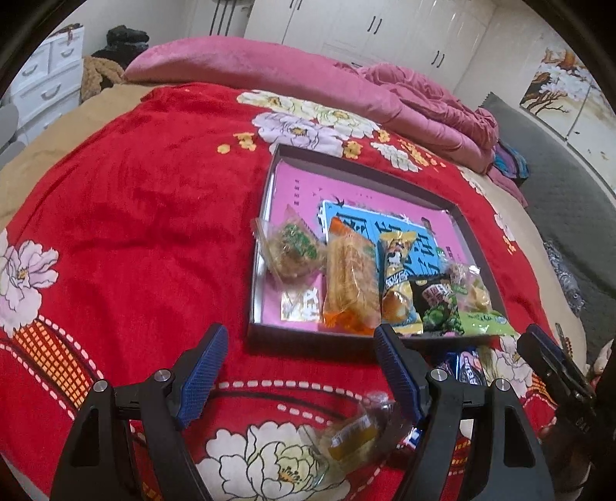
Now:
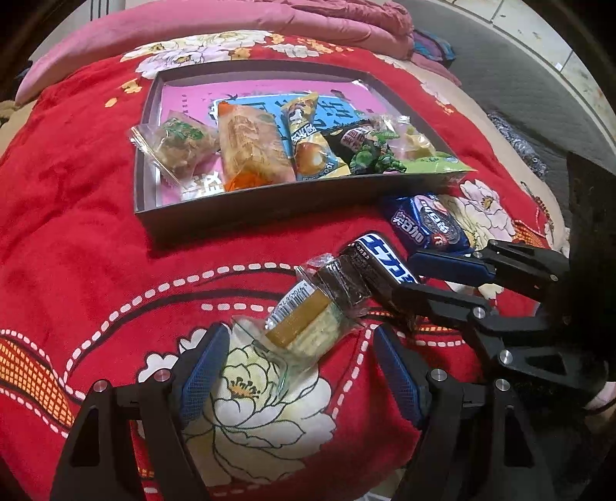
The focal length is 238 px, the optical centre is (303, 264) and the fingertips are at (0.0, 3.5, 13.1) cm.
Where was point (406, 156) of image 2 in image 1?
[466, 307]
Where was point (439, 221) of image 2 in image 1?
[472, 377]
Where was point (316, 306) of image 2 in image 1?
[367, 435]
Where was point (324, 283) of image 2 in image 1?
[375, 417]
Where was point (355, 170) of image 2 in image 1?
[425, 326]
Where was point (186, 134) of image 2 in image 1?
[304, 250]
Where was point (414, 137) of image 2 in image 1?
[478, 291]
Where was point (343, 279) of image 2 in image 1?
[390, 418]
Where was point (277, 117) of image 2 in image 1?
[376, 246]
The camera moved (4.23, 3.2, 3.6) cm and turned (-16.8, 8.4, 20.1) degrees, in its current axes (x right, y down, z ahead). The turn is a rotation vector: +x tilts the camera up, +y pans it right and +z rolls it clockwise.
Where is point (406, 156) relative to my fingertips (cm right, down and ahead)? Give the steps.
Same point in image 1: (466, 307)
Lens distortion: too large to triangulate
Estimated depth ≈ 20.0 cm
Right of the camera ≈ 10.1 cm
Down from the camera ≈ -10.6 cm
From the fingertips = (right, down, depth) − fingertips = (10.1, -10.6, 20.0) − (0.0, 3.5, 13.1) = (10.1, -14.1, 6.9) cm
Would the fingertips close on that exact spot? no
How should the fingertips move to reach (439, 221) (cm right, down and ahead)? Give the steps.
Same point in image 1: (472, 377)
Lens distortion: too large to triangulate
Estimated depth ≈ 17.2 cm
Right of the camera ≈ 11.2 cm
Down from the camera ≈ -3.6 cm
From the fingertips = (right, down, depth) − fingertips = (11.2, -3.6, 17.2) − (0.0, 3.5, 13.1) = (11.2, -7.1, 4.1) cm
Would the fingertips close on that exact spot? no
